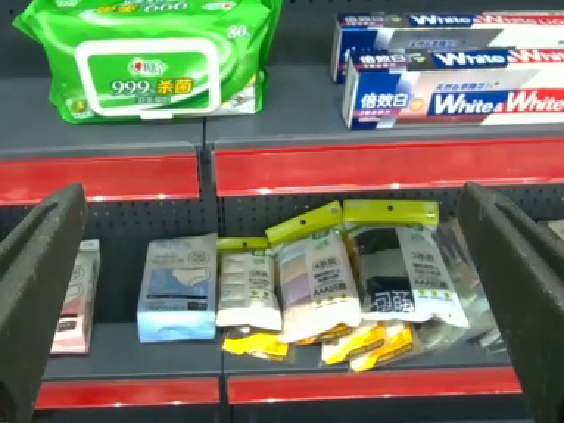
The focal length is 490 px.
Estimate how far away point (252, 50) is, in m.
0.399
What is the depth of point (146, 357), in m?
0.750
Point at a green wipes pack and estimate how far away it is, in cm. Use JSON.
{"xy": [156, 52], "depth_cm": 38.9}
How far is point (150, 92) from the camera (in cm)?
41.7
